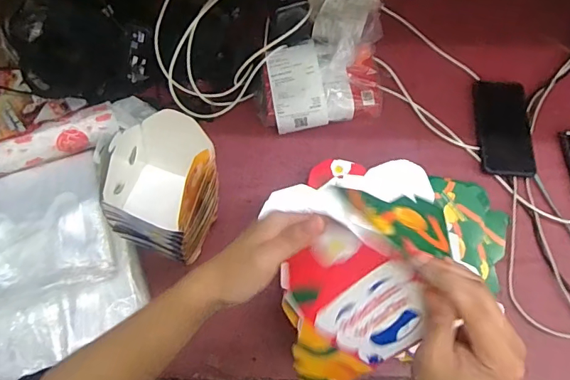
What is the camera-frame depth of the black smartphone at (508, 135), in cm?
70.0
